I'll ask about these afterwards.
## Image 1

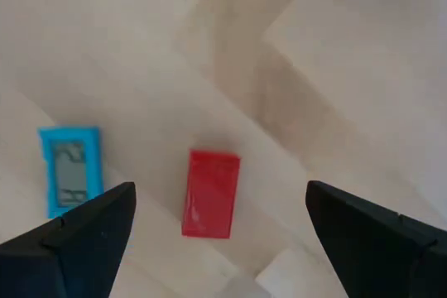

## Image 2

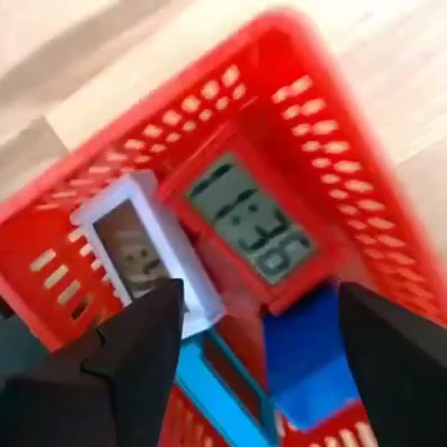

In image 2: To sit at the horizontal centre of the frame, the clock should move right.
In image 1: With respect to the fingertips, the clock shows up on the left side of the frame.
